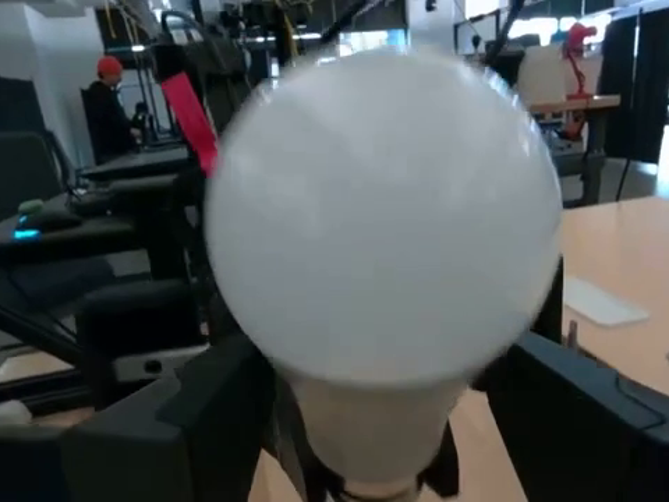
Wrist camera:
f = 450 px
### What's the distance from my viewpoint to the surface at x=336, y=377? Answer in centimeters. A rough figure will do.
I'd estimate 6 centimeters.

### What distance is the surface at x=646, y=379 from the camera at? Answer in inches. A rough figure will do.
20 inches from the camera.

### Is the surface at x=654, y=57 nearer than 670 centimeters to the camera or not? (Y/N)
Y

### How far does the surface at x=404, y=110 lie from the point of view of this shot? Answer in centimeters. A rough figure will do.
That's 6 centimeters.

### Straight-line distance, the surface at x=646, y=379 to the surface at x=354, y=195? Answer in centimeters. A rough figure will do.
My estimate is 58 centimeters.

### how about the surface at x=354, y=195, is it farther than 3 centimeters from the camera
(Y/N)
Y

